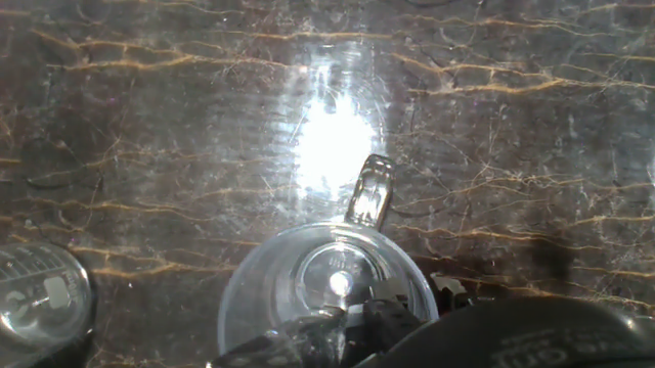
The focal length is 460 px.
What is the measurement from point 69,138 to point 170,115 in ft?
0.24

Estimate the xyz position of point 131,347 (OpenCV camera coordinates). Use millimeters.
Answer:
(-142, 112, 325)

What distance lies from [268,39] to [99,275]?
204 mm

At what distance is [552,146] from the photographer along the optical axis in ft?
1.05

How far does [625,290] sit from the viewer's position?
0.32 metres

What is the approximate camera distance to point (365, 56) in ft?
1.07

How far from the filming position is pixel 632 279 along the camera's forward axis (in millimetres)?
316

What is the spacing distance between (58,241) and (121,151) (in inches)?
3.04

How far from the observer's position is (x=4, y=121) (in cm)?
33.2

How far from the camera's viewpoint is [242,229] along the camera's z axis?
1.066 feet

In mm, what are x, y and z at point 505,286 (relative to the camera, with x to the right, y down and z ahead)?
(117, 68, 319)

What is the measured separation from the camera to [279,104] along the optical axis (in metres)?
0.33

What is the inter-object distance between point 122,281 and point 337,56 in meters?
0.22

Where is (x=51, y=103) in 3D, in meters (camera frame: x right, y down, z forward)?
(-0.201, -0.059, 0.331)

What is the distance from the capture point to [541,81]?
1.054ft

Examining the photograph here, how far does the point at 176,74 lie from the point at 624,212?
0.33m

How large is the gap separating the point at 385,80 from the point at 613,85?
156 millimetres

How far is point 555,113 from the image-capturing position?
0.32m
